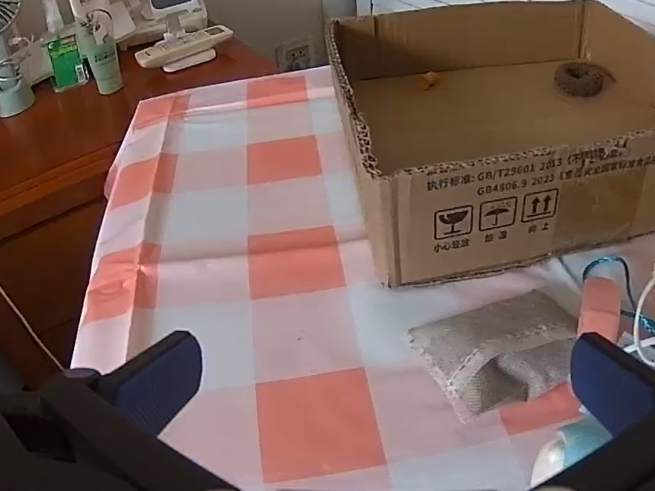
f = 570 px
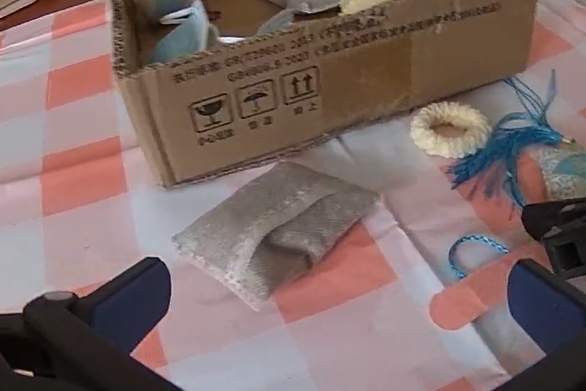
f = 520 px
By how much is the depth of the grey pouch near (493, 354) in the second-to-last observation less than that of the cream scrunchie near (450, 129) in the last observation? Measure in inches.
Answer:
2.5
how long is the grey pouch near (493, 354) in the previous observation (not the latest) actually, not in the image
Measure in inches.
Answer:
2.9
